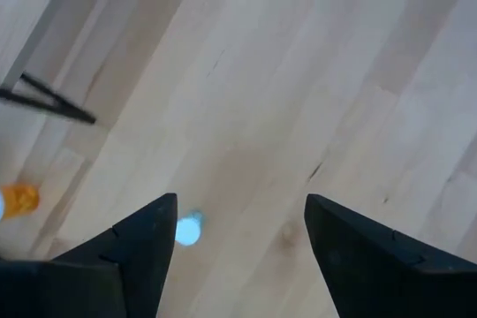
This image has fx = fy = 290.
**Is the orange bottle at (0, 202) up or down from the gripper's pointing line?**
Move down.

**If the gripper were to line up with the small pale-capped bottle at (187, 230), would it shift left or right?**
For the small pale-capped bottle at (187, 230), it's left.

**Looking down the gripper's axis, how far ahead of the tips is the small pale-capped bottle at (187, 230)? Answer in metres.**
About 0.147 metres along the axis.

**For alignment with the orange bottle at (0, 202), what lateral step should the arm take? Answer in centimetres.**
Looks like 23.3 centimetres left.

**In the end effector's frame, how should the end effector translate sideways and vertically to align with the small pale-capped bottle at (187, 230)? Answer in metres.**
Move 0.036 metres left and 0.106 metres down.

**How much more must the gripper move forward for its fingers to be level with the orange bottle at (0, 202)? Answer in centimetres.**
Roughly 16.6 centimetres ahead of the tips.

